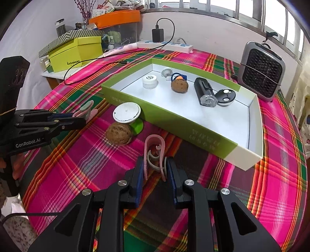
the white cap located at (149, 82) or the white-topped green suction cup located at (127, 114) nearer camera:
The white-topped green suction cup.
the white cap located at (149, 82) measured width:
30 mm.
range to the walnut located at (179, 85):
187 mm.
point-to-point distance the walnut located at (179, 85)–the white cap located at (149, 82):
54 mm.
